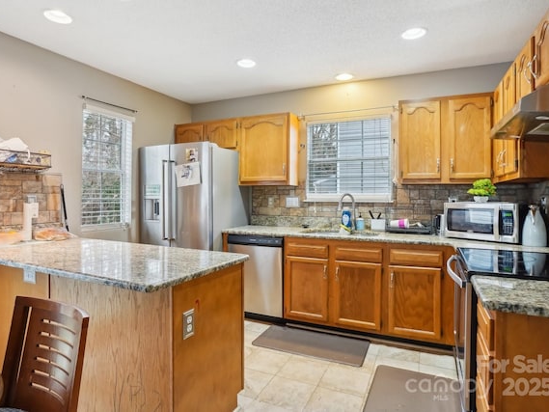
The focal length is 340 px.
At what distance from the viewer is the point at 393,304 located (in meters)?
2.94

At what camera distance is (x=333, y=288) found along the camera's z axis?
3.16m

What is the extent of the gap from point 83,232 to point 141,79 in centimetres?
167

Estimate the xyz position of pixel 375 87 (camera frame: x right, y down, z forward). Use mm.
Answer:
(1063, -1247, 3596)

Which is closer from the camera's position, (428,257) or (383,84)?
(428,257)

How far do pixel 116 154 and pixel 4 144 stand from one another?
1.13 m

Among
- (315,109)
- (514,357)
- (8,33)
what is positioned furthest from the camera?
(315,109)

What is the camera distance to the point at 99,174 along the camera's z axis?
11.0 feet

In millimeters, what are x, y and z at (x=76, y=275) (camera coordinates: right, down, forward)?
(-906, 318, 1538)

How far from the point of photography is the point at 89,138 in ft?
10.6

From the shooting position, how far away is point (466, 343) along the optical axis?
1761 mm

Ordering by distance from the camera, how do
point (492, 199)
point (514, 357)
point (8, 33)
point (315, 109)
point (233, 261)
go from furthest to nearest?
1. point (315, 109)
2. point (492, 199)
3. point (8, 33)
4. point (233, 261)
5. point (514, 357)

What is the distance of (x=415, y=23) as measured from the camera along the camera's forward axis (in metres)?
2.43

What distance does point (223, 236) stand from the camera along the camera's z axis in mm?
3575

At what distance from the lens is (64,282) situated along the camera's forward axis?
182cm

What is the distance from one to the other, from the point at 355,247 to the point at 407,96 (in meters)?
1.64

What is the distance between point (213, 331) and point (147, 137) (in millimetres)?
2798

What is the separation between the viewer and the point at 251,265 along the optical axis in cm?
346

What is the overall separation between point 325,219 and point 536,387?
8.89ft

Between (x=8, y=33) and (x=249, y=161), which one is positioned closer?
(x=8, y=33)

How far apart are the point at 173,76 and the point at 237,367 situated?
2.86 metres

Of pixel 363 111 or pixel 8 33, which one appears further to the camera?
pixel 363 111

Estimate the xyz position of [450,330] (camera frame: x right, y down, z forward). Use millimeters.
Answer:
(1412, 1002, 2769)
